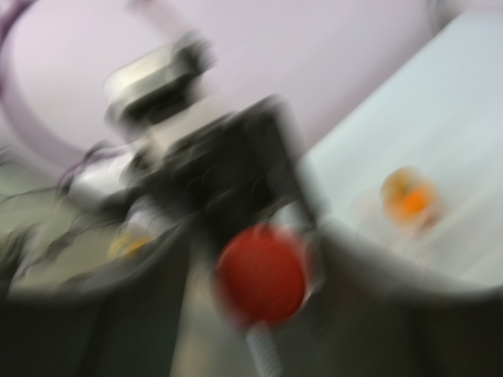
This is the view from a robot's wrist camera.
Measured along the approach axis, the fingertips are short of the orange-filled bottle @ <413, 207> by 20 cm.
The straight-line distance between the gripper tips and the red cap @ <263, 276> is 3 cm.
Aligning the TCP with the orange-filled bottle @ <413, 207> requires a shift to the right.
